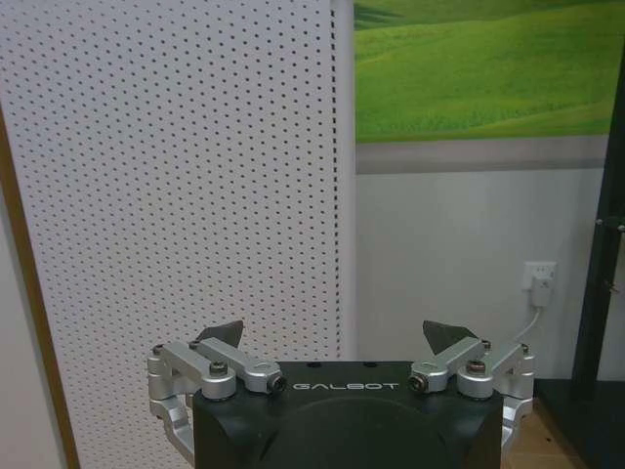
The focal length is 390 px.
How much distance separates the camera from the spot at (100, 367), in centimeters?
70.7

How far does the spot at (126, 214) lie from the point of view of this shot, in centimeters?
62.1

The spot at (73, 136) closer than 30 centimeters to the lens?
no

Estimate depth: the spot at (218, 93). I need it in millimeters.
556

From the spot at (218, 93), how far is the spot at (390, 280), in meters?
0.777

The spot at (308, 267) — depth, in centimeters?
60.7

